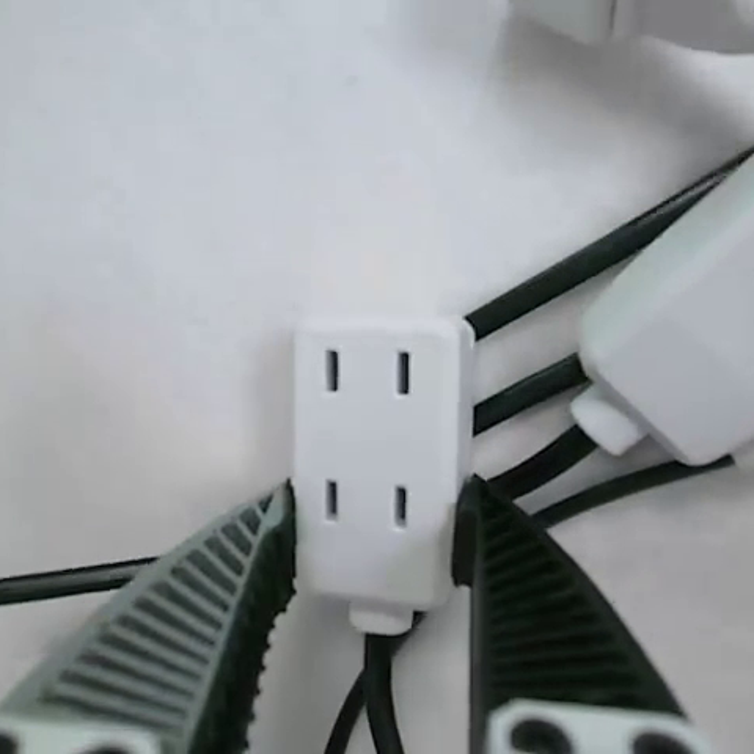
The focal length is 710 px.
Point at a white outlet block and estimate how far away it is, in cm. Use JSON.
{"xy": [379, 410], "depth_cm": 12.1}
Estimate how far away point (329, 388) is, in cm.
12.3
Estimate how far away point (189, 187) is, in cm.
13.6
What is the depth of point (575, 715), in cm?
7.6
